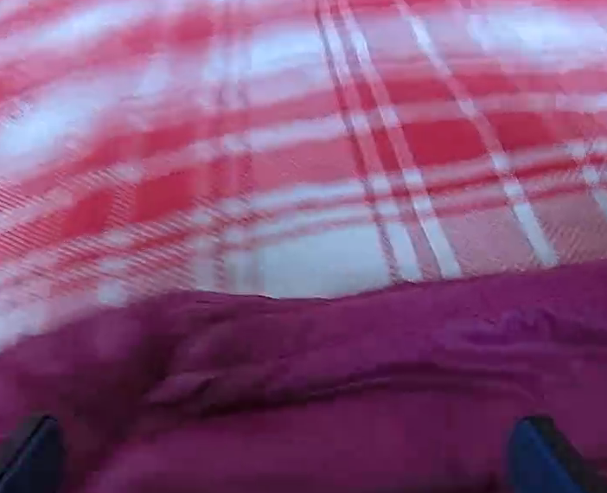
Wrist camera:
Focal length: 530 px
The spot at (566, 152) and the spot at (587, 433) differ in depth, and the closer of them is the spot at (587, 433).
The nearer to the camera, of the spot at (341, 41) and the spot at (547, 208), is the spot at (547, 208).
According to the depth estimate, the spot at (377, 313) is 155mm from the camera.
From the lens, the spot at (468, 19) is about 305mm away.
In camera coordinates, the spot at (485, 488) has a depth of 123mm.
